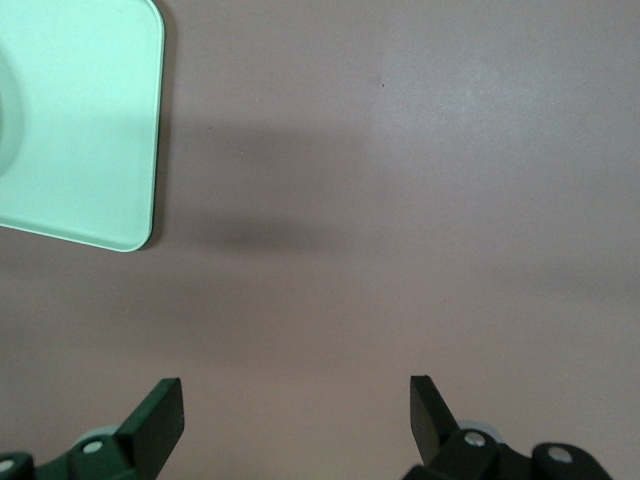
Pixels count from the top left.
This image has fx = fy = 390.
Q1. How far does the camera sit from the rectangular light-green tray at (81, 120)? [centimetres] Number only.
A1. 40.3

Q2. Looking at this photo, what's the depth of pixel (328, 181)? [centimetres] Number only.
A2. 40.4

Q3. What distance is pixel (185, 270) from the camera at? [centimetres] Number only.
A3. 45.0

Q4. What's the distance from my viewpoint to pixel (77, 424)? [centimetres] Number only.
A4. 53.8

